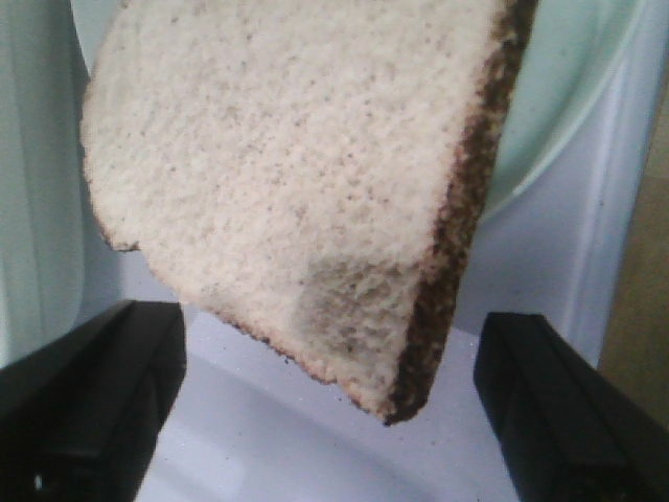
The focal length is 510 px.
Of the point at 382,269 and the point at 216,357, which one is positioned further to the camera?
the point at 216,357

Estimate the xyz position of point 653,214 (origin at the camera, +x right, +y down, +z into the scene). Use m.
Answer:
(0.078, -0.003, 0.126)

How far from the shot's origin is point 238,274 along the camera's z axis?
14.8cm

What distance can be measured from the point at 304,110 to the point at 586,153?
71 millimetres

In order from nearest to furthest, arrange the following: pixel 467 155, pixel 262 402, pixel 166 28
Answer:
pixel 467 155 < pixel 166 28 < pixel 262 402

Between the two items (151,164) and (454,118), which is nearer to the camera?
(454,118)

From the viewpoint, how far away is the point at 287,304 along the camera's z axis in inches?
5.38

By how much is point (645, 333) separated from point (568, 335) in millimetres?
18

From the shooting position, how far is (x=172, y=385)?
0.324 ft

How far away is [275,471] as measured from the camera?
8.54 inches

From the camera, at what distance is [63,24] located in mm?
192

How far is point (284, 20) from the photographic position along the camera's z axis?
0.14 metres

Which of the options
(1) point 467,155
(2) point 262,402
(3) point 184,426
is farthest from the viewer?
(3) point 184,426

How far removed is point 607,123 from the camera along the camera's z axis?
123 mm

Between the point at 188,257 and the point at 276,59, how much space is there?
65 millimetres

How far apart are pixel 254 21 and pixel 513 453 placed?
122mm

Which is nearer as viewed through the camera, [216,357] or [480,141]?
[480,141]

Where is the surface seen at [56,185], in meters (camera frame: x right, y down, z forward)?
(-0.108, -0.016, 0.200)

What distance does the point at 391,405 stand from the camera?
118mm

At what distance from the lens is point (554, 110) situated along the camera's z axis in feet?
0.41

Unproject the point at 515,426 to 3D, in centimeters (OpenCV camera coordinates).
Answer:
(3.1, 3.4, 8.9)

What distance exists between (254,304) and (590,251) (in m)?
0.09

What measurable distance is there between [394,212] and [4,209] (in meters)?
0.15
